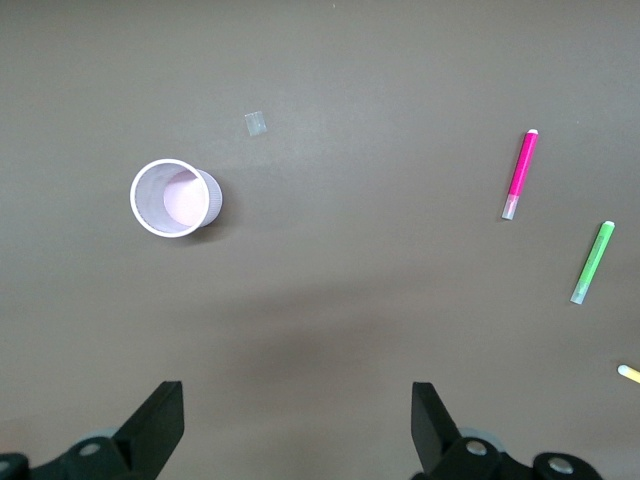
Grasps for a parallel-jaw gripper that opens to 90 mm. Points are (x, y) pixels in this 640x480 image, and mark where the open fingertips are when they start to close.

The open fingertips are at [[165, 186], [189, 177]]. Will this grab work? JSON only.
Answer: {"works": false, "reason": "too_narrow"}

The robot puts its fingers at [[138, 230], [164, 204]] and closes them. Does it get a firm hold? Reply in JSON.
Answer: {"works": true}

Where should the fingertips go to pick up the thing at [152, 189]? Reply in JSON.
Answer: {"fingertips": [[190, 196], [230, 217]]}

